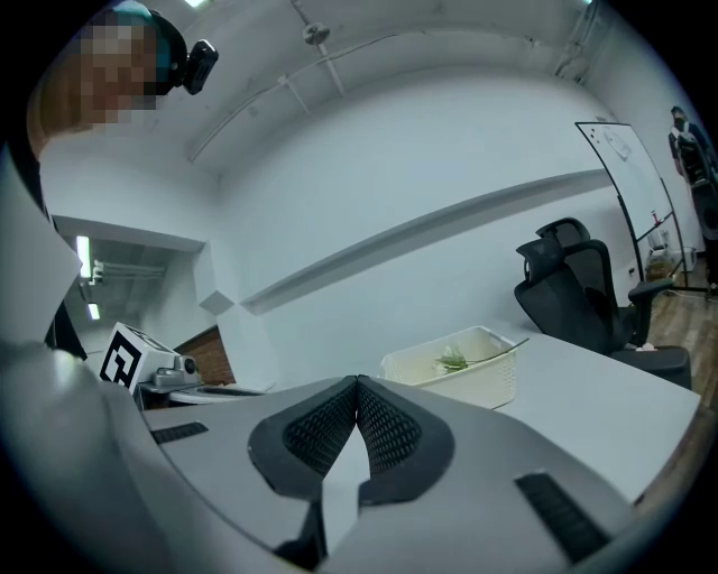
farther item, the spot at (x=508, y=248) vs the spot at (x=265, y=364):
The spot at (x=265, y=364).
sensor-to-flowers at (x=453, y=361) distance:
43.2 cm.
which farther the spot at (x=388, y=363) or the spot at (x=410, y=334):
The spot at (x=410, y=334).
